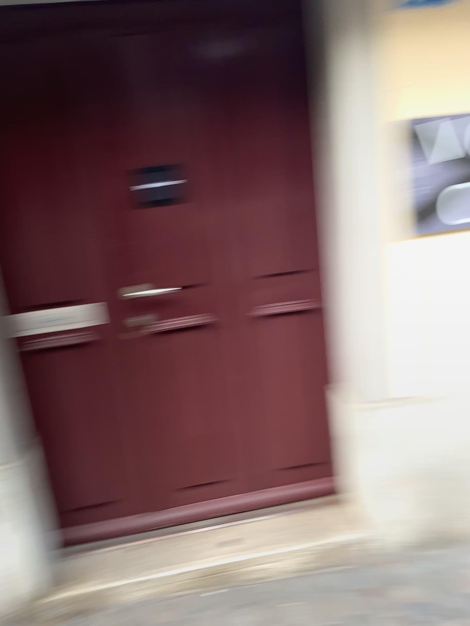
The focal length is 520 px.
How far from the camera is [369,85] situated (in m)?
1.72

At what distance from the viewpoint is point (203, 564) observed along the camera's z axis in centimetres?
191

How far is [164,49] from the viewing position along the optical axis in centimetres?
175

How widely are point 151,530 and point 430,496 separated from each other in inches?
43.3

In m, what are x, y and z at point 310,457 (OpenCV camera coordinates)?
(0.31, 0.61, 2.19)

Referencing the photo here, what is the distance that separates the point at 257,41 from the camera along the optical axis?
5.92 feet

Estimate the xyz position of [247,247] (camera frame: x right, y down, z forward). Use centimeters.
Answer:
(4, -24, 195)

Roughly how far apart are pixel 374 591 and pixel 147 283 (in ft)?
4.52

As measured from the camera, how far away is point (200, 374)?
202cm

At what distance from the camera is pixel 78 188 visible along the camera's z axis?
1798 mm

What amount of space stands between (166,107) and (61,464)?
1367 mm

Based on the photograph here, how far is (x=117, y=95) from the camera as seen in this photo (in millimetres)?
1758

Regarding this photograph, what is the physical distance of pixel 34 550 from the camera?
186 cm

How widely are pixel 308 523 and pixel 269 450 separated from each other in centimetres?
31

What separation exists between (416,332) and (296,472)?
30.5 inches

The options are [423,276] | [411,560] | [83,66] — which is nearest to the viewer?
[83,66]

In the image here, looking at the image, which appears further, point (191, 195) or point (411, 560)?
point (411, 560)

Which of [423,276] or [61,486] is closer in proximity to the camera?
[423,276]

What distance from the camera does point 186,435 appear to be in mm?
2062

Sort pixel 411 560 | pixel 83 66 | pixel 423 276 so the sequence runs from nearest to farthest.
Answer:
pixel 83 66 → pixel 423 276 → pixel 411 560

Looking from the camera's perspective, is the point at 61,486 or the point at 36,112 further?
the point at 61,486

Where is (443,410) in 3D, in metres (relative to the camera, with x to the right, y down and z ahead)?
(0.77, 0.37, 1.95)

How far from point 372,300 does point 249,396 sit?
61 centimetres
